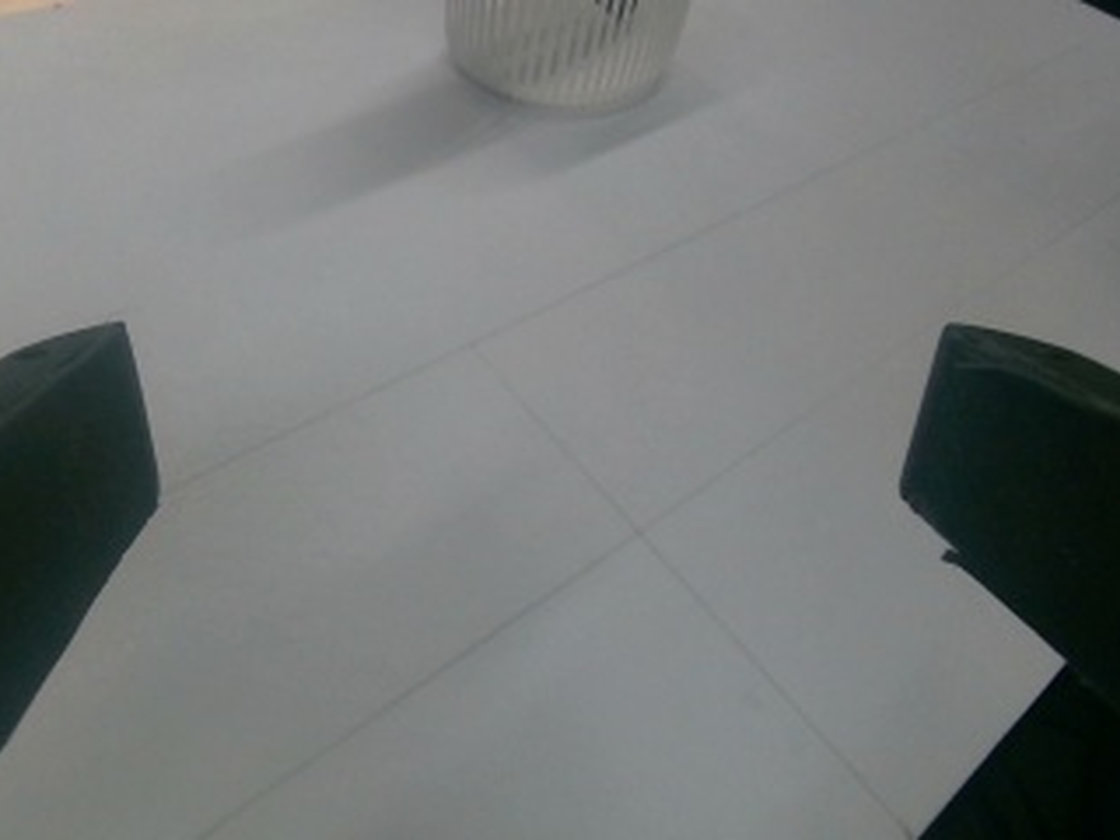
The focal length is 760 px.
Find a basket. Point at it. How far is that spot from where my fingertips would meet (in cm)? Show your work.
Where the fingertips would meet: pixel (513, 387), depth ≈ 10.8 cm
Basket: pixel (572, 43), depth ≈ 34.5 cm
Forward = object depth - fingertip depth = 34.5 - 10.8 = 23.7 cm
Right of the fingertips ≈ 3.7 cm
Down from the fingertips ≈ -16.7 cm
Distance = sqrt(forward^2 + right^2 + down^2) = sqrt(23.7^2 + 3.7^2 + (-16.7)^2) = 29.2 cm
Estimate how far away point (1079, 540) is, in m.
0.07
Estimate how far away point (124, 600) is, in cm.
21.3
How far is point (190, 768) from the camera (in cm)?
19.0
